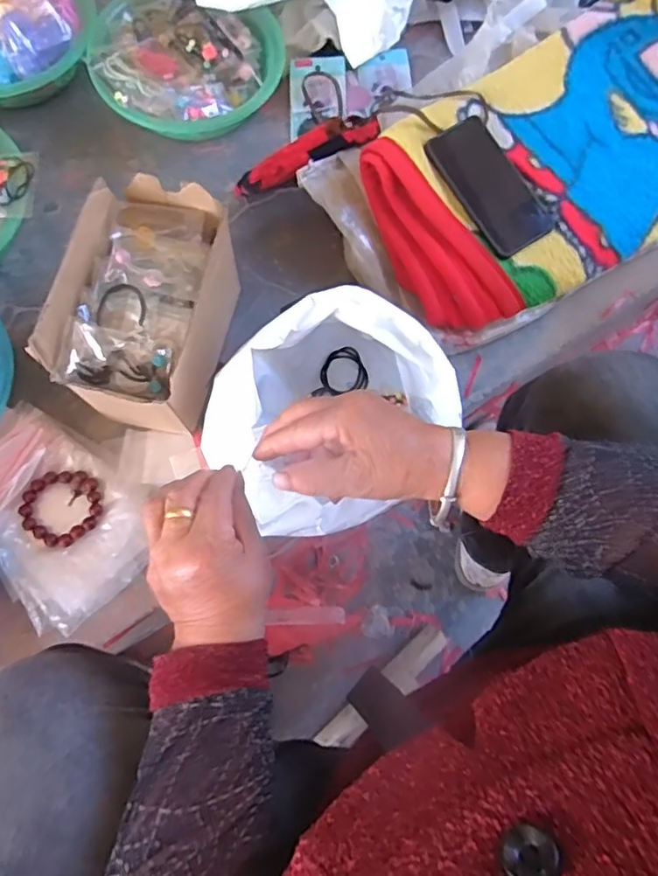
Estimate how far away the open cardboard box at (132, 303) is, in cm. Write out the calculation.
Opposite edges: (192, 183), (118, 422)
Actual size parallel to the image plane ~ 26.2 cm
Size in pixels = sqrt((192 - 118)**2 + (422 - 183)**2) = 250 px
Focal length ~ 590 px
Distance = focal length * actual size / size in pixels = 590 * 26.2 / 250 = 61.8 cm
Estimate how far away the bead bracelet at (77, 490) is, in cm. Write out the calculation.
Opposite edges: (17, 511), (104, 511)
Actual size parallel to the image plane ~ 9.4 cm
Size in pixels = 104 - 17 = 87 px
Distance = focal length * actual size / size in pixels = 590 * 9.4 / 87 = 63.7 cm
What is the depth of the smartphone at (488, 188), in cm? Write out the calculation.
Opposite edges: (447, 129), (530, 245)
Actual size parallel to the image plane ~ 16.6 cm
Size in pixels = sqrt((530 - 447)**2 + (245 - 129)**2) = 143 px
Distance = focal length * actual size / size in pixels = 590 * 16.6 / 143 = 68.5 cm
